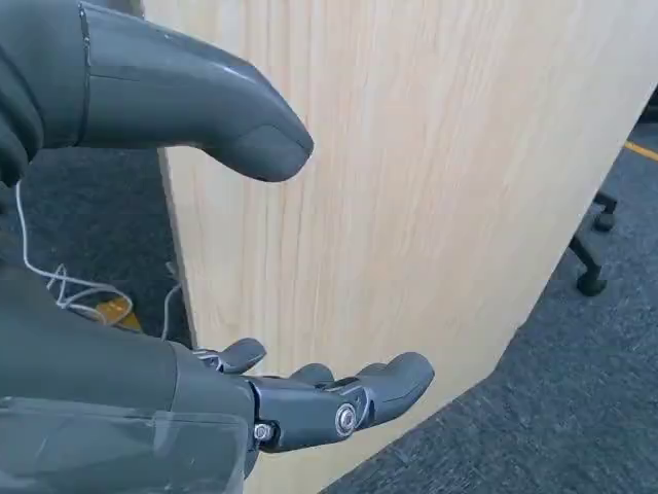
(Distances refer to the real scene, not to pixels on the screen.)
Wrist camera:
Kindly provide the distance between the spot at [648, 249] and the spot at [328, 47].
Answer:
about 1515mm
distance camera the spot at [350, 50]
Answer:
about 259mm
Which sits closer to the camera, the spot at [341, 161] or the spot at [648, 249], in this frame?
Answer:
the spot at [341, 161]
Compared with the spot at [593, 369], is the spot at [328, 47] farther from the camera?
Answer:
no
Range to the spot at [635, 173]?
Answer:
about 1803mm
